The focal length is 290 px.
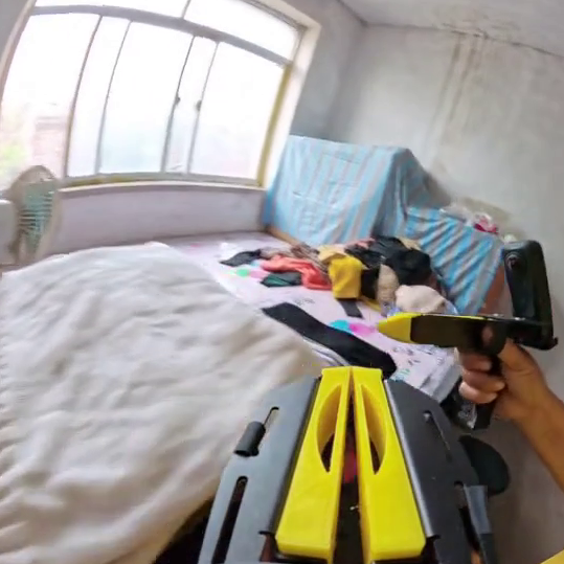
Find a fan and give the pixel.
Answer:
[7,216]

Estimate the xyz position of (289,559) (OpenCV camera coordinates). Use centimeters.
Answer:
(-0.2, 6.1, 4.7)

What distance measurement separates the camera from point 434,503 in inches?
1.98

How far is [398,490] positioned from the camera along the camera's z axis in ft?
0.19

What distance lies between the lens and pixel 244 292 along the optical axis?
1.57 metres

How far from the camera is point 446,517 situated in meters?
0.05

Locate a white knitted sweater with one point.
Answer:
(97, 407)

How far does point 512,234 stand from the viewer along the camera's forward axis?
6.342 ft

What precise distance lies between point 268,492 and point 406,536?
3.7 cm

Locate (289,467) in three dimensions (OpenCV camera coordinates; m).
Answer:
(0.000, 0.049, 0.069)

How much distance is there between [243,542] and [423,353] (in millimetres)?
1335

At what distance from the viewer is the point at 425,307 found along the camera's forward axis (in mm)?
1464

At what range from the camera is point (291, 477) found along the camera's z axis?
6.7 centimetres

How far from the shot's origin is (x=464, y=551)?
0.04m

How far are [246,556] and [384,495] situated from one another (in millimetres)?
38
